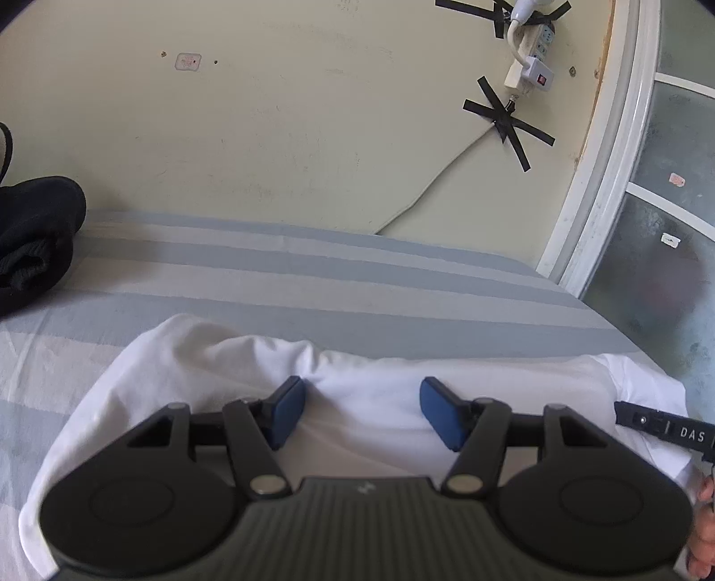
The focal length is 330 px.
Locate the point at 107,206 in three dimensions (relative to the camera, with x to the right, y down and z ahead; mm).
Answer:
(-371, -148, 359)

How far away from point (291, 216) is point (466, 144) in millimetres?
300

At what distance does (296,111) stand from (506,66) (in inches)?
13.92

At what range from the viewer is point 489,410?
9.4 centimetres

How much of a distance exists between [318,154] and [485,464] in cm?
44.5

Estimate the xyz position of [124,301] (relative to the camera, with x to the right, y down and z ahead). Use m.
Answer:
(-0.175, -0.005, 0.198)

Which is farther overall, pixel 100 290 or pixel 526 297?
pixel 526 297

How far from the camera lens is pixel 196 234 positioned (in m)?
0.34

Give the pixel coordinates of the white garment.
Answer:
(371, 389)

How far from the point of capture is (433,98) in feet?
1.37

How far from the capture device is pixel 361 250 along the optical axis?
0.41 meters

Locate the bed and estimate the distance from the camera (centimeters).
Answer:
(313, 277), 30.8 centimeters

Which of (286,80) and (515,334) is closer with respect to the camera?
(515,334)

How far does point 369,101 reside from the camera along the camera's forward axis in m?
0.40

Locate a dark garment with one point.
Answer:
(36, 237)

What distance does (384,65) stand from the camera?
37.4 cm

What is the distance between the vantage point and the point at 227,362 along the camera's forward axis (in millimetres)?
137

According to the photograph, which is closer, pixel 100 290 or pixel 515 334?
pixel 100 290

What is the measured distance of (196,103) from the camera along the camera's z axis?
33.4 cm

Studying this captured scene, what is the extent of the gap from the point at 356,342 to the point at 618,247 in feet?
1.94

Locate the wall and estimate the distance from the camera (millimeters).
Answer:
(268, 134), 389 millimeters
